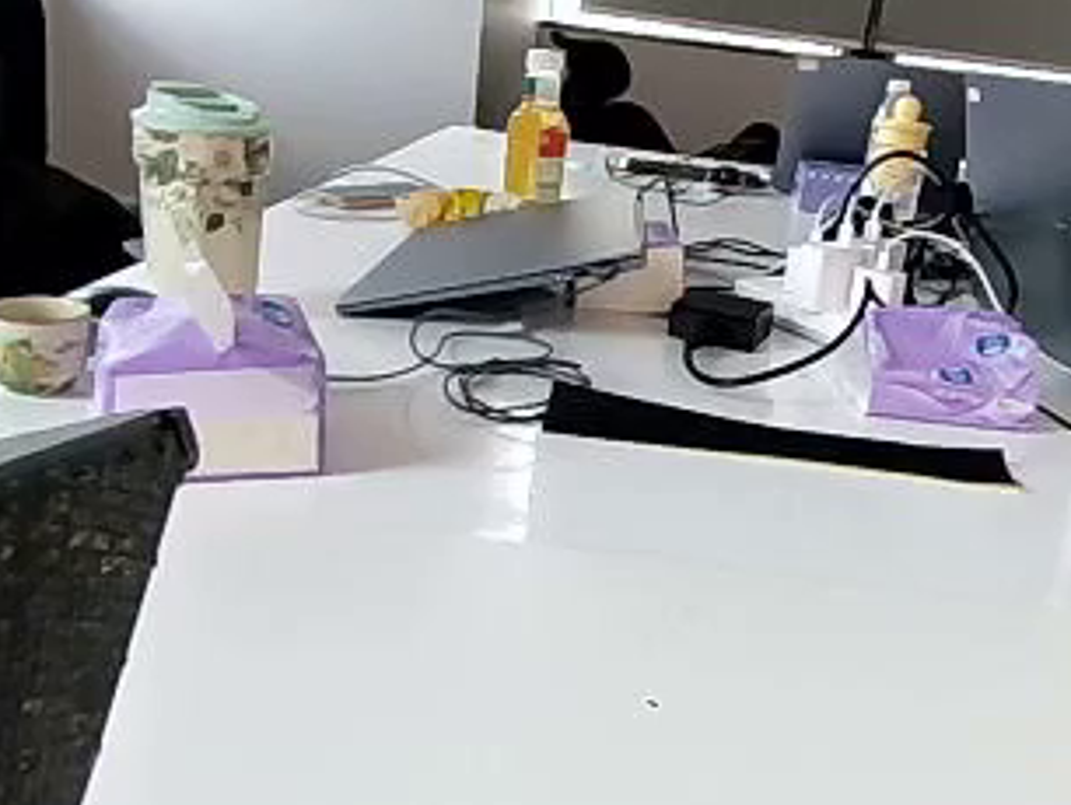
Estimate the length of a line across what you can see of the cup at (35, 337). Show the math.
True size ≈ 5.2 cm
Endpoints: (35, 299), (35, 393)
Apparent size = 393 - 299 = 94 px
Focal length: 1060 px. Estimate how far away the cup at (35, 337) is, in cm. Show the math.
Distance from the camera = focal length × true size / apparent size = 1060 × 5.2 / 94 = 58.6 cm
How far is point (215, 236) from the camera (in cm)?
71.3
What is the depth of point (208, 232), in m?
0.711
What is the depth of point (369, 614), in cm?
41.4
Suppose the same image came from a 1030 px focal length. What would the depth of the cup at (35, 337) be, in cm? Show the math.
Distance from the camera = focal length × true size / apparent size = 1030 × 5.2 / 94 = 57.0 cm
